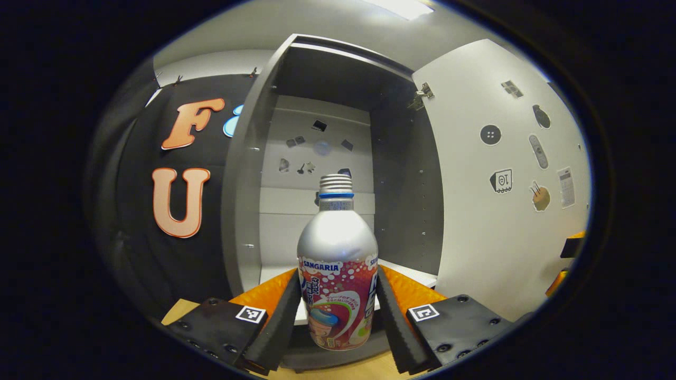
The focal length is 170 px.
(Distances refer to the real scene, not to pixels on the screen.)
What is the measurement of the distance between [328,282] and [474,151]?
0.309 metres

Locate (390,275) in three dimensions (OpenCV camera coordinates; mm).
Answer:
(45, 77, 119)

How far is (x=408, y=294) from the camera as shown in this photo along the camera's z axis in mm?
87

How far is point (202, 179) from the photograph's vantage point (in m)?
0.469

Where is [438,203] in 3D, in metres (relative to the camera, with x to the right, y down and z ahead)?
(0.209, 0.026, 0.302)

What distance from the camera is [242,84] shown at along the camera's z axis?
1.920ft

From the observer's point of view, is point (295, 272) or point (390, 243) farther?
point (390, 243)

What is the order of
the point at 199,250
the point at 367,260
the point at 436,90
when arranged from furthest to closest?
the point at 199,250, the point at 436,90, the point at 367,260

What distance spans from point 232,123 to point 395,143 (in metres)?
0.633

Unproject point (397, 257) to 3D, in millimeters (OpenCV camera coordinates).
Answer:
(164, 198, 401)

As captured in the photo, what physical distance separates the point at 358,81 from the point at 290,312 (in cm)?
53.8

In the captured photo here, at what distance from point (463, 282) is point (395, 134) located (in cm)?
44.8

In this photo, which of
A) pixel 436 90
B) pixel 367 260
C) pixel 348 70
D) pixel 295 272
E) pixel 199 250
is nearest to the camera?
pixel 367 260

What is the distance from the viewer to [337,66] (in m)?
0.306

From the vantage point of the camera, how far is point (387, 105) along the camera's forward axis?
46.4cm

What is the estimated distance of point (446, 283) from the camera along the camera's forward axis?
0.234 metres

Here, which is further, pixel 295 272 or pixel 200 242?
pixel 200 242

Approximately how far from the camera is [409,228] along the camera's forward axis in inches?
14.79

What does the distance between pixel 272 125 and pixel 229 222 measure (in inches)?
16.53

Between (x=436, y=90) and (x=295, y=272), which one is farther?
(x=436, y=90)

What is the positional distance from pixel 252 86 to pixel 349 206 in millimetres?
199

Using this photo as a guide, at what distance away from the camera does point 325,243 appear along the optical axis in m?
0.102

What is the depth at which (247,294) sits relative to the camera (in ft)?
0.280
